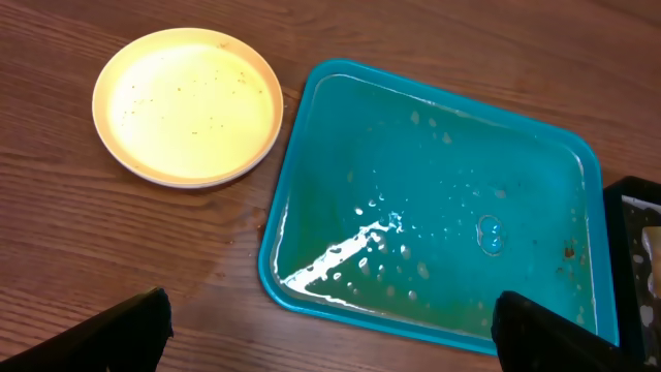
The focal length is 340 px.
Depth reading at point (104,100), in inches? 13
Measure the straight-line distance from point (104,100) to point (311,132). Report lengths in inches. 8
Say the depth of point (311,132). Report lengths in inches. 15
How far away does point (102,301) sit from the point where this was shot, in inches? 12
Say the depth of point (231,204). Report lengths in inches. 14
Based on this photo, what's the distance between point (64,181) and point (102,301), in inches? 5
